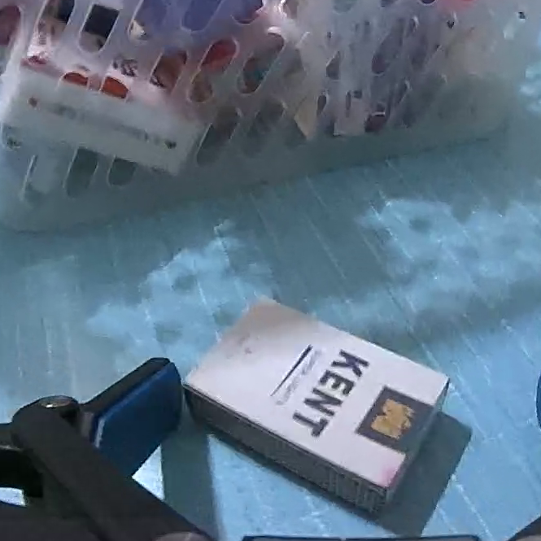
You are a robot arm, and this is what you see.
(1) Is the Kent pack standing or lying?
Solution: Lying flat
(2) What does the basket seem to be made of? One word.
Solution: Plastic
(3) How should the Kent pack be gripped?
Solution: Gently, by its sides, without crushing
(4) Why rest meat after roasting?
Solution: To help it keep its juices
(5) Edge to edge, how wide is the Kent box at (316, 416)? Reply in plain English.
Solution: Around 38 mm, I'd say.
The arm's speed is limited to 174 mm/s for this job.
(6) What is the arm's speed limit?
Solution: The arm's speed limit is 174 mm/s.
